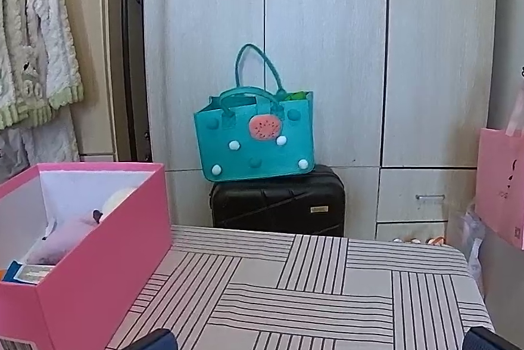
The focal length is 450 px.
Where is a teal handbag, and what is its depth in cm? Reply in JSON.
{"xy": [250, 132], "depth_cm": 109.2}
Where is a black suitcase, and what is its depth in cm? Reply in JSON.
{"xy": [306, 204], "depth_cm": 114.6}
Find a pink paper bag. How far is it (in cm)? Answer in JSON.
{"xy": [515, 204], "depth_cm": 98.4}
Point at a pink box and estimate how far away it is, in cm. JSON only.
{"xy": [65, 315], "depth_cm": 30.5}
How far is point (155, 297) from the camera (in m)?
0.45
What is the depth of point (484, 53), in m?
1.22
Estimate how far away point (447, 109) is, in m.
1.29
